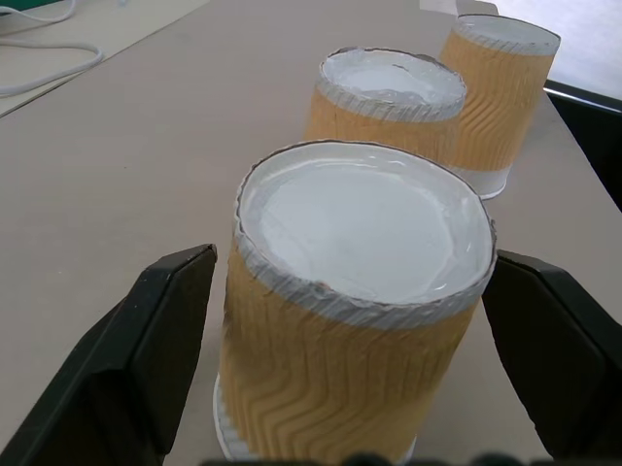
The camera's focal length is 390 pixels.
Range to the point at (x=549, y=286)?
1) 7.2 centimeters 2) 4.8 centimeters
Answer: 1
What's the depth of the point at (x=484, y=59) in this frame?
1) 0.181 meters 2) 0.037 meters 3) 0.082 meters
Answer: 1
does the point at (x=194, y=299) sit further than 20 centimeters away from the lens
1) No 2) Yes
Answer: 1
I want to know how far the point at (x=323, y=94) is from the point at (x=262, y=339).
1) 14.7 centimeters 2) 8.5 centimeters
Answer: 2
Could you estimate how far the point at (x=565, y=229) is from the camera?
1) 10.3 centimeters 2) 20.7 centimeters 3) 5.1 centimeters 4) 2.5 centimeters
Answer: 2
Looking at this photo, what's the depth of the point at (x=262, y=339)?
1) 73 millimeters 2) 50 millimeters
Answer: 1
